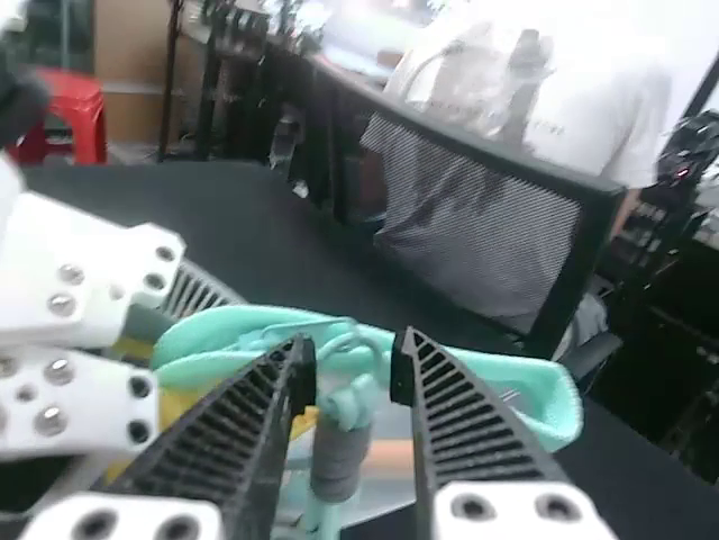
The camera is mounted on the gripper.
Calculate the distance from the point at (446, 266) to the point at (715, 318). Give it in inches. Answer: Best guess: 38.6 inches.
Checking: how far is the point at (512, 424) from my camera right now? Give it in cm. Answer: Estimated at 9.0 centimeters.
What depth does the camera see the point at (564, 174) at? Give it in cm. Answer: 56.4 centimeters.
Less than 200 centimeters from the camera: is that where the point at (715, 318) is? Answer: Yes
